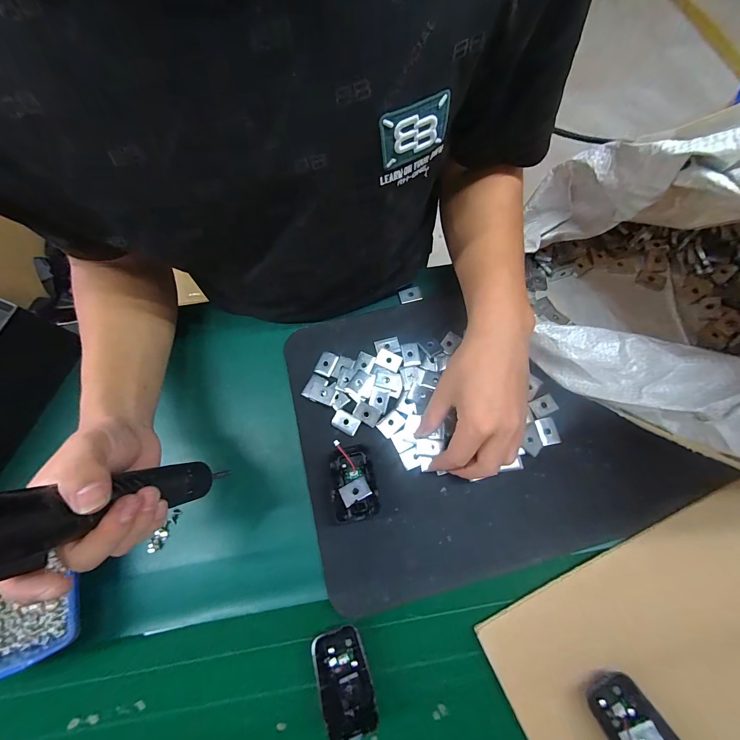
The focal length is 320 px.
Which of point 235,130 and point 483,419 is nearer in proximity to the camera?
point 235,130

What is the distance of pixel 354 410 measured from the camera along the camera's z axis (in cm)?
34.9

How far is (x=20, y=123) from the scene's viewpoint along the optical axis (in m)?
0.169

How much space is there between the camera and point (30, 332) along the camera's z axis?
17.67 inches

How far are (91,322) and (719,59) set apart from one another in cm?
287.7

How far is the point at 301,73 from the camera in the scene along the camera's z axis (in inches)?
6.31

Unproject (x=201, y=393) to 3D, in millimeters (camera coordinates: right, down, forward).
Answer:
(-201, 28, 382)

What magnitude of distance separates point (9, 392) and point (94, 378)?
10.03 inches

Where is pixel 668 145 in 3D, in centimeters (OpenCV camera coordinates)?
(19.8, -14.9, 21.2)

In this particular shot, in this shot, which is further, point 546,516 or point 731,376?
point 546,516

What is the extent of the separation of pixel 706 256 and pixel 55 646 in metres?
0.765

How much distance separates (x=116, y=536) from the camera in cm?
20.6

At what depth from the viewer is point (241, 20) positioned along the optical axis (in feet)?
0.468

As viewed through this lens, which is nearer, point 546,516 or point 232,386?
point 546,516

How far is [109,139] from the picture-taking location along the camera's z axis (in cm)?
17.6

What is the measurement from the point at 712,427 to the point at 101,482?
436 millimetres

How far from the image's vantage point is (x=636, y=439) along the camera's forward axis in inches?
12.98

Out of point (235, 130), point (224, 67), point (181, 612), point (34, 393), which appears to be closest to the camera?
point (224, 67)

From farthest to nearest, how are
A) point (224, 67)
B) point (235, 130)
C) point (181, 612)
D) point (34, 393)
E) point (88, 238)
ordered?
1. point (34, 393)
2. point (181, 612)
3. point (88, 238)
4. point (235, 130)
5. point (224, 67)

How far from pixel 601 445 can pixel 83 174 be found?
0.486 meters

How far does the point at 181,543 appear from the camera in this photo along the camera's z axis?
0.329 metres

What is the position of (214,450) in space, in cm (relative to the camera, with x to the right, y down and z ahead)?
(-17.7, 9.2, 36.4)

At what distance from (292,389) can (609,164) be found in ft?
1.182
